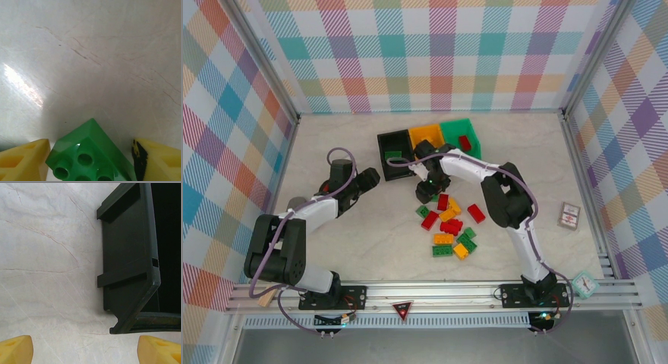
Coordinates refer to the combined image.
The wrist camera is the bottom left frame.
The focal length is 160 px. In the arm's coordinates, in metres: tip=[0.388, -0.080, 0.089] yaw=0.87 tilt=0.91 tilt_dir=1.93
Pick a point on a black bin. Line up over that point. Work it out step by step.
Black bin: at (128, 254)
Spot straight below the gripper: (44, 340)
Error right in the picture ≈ 0.061 m
Error up in the picture ≈ 0.081 m
Picture right, in the arm's axes = (cos(yaw), sin(yaw)) = (cos(0.87), sin(0.87)) = (0.645, 0.764)
Picture up, in the arm's axes = (-sin(yaw), cos(yaw)) = (-0.764, 0.645)
Move = error right × picture right + error up × picture up = 0.061 × (0.645, 0.764) + 0.081 × (-0.764, 0.645) = (-0.023, 0.099) m
New position = tip + move = (0.388, -0.080) + (-0.023, 0.099) = (0.365, 0.019) m
Length of the move = √((-0.023)² + 0.099²) = 0.102 m
Lined up already (within 0.02 m)? 0.102 ≥ 0.02, so no
